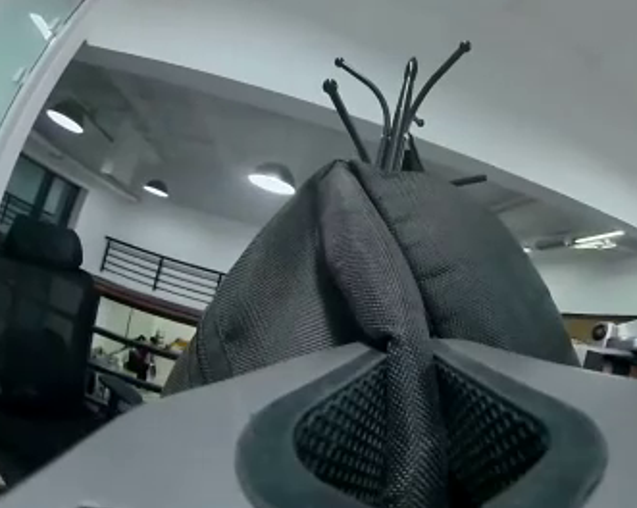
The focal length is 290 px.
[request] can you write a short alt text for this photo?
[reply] a dark fabric bag seen up close from a low angle in an office, with a coat rack rising behind it.
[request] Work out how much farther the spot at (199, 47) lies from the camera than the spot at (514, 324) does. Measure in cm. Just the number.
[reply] 136.7
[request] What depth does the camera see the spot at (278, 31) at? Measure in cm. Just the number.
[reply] 153.9
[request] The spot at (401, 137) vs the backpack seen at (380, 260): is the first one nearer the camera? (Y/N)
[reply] N
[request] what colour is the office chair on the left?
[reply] the office chair is black.
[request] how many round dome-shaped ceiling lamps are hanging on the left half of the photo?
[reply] there are three round hanging lamps.
